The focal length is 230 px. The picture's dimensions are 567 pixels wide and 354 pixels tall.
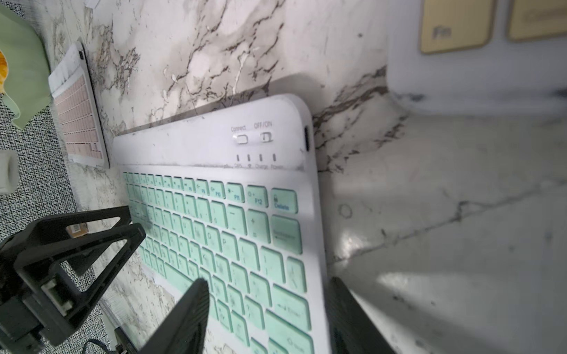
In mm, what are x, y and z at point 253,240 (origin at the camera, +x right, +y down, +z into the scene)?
(-16, 29, 118)

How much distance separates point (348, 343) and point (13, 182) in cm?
24.1

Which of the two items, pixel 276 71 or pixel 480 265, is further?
pixel 276 71

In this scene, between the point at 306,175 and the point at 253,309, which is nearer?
the point at 306,175

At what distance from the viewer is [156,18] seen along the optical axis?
0.15 metres

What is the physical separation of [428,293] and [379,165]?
4.3cm

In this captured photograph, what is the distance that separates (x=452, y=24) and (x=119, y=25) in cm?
23.8

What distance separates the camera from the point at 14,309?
0.15 metres

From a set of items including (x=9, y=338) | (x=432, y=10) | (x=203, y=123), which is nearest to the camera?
(x=432, y=10)

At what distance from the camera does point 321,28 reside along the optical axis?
0.08 meters

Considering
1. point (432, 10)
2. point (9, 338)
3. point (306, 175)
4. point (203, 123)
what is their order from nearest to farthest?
point (432, 10) < point (306, 175) < point (203, 123) < point (9, 338)

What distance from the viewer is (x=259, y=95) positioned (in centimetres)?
10.9

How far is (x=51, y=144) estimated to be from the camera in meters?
0.56

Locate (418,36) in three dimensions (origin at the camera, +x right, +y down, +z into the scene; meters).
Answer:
(0.038, -0.038, 0.067)

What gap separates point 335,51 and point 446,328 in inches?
3.72

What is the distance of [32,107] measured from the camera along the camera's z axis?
40.4 cm

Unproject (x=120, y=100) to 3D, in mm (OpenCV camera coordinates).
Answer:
(-164, -72, 218)

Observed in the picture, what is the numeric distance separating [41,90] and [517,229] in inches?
25.05

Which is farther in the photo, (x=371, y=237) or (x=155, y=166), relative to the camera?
(x=155, y=166)

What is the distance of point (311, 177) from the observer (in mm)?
90

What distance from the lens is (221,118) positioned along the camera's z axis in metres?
0.11

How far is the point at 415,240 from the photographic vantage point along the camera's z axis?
0.270ft

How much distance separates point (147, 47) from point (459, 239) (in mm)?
209
